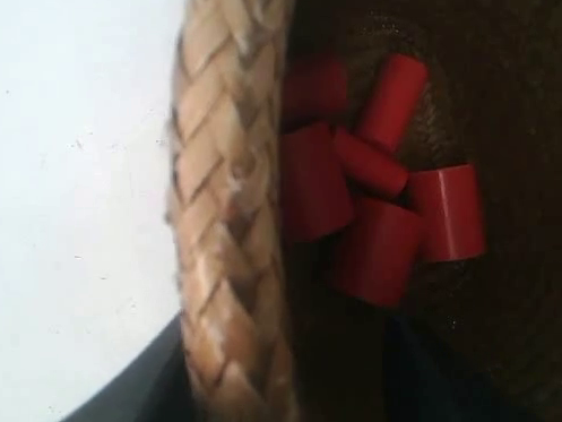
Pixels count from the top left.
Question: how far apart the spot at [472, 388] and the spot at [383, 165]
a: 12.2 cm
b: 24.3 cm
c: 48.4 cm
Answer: b

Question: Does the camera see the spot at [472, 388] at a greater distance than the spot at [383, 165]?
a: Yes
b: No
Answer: b

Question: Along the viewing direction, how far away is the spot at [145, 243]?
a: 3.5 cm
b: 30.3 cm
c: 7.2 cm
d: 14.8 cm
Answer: b

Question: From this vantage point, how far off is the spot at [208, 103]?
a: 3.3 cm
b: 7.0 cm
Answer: b

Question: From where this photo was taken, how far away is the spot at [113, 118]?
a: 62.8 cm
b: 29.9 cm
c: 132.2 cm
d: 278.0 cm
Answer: b

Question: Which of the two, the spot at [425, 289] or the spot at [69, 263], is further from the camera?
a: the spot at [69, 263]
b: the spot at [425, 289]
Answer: b

